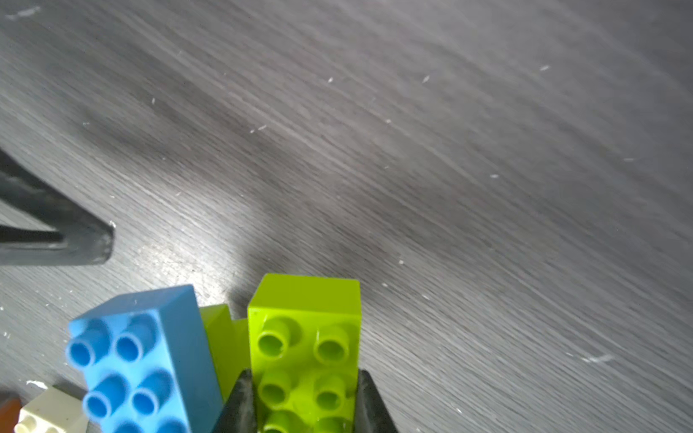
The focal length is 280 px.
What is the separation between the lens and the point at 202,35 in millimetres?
136

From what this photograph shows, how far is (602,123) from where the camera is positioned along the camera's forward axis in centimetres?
13.8

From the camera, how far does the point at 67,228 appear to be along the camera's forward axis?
9.1 centimetres

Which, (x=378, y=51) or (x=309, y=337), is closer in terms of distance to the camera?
(x=309, y=337)

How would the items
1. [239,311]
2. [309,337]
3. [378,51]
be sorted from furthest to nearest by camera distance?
[239,311], [378,51], [309,337]

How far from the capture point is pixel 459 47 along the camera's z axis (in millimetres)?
135

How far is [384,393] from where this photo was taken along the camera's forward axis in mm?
160

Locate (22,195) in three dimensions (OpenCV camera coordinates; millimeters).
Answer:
(-106, -6, 83)

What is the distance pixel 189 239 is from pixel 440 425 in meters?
0.170

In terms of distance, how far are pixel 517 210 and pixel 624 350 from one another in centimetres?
8.5

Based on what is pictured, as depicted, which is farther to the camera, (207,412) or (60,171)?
(60,171)

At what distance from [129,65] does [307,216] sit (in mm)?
119

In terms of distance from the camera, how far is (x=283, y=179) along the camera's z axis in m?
0.145

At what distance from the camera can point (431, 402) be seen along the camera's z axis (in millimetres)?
160

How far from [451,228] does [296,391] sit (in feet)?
0.340

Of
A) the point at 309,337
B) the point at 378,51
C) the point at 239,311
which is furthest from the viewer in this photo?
the point at 239,311

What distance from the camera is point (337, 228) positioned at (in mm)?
148

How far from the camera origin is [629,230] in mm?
144

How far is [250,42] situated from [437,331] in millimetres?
166

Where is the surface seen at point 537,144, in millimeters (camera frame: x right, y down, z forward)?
(86, -31, 140)

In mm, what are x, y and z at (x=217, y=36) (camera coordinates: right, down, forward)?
(-64, -83, 136)

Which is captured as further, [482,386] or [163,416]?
[482,386]

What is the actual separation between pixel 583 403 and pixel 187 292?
0.650 ft
